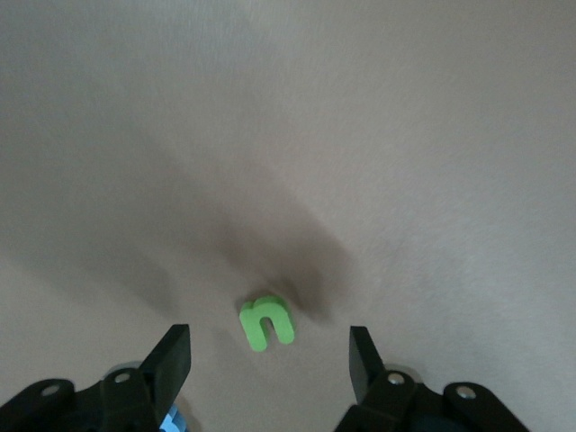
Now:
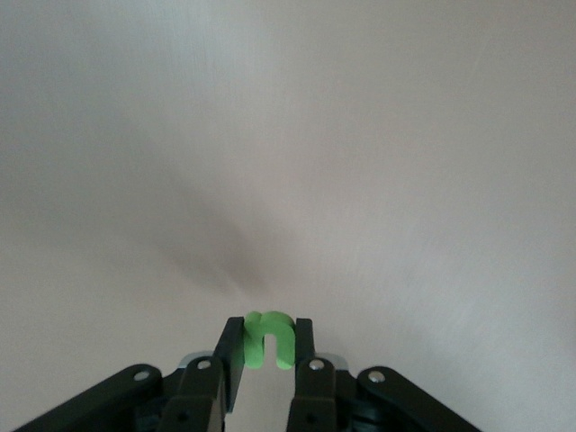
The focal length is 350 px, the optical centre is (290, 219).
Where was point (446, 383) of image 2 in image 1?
[533, 288]
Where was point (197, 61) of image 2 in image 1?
out of view
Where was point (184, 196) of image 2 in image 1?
[195, 37]
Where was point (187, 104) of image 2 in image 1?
out of view
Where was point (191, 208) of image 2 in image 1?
[205, 53]
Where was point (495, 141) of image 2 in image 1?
out of view
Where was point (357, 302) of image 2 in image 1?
[422, 181]
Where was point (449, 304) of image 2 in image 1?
[543, 183]
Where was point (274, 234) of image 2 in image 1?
[314, 88]
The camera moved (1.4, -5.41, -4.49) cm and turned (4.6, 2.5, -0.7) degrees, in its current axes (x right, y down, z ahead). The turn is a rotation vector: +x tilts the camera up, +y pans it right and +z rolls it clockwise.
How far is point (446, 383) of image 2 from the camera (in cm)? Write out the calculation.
Match in image 1: (533, 288)
Lens distortion: small
With the camera's turn undone = (533, 288) rotated by (-4.6, -2.5, 0.7) degrees = (514, 318)
Disparity in x = 514 - 446 = 68 px
Pixels from centre = 514 - 290 = 224 px
Depth = (focal length * move right - pixels from centre * move ahead) / disparity = (350 * 1.4 - 224 * (-4.49)) / 68 = (490 - (-1005.76)) / 68 = 1495.76 / 68 = 22.0 cm
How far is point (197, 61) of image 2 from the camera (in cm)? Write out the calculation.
Match in image 1: out of view, so can't triangulate
Depth: about 19.0 cm
